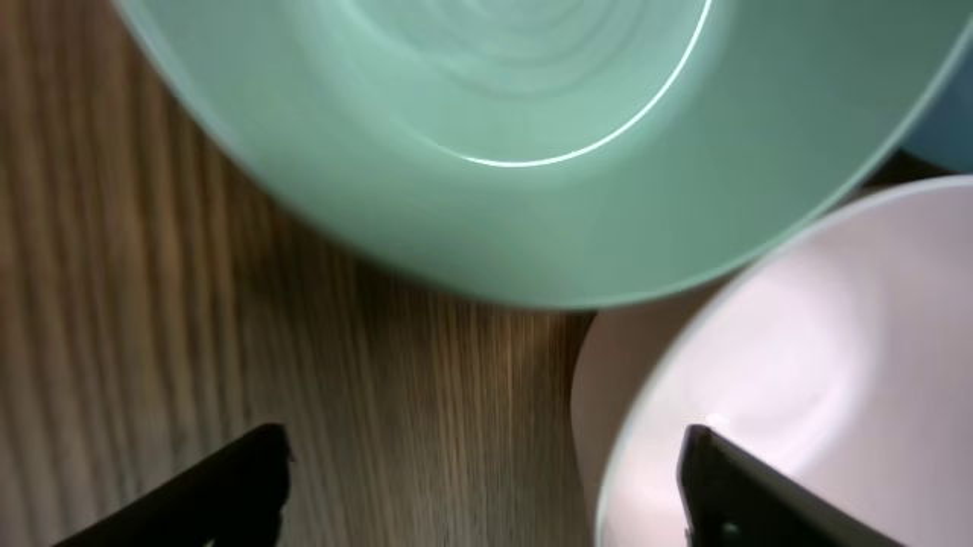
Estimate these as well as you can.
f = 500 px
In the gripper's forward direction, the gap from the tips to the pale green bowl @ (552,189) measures 3.9 centimeters.
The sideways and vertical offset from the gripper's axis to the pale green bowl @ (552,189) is 1.5 centimeters to the right and 4.0 centimeters up.
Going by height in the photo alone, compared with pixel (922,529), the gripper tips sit higher.
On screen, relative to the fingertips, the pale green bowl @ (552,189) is higher.
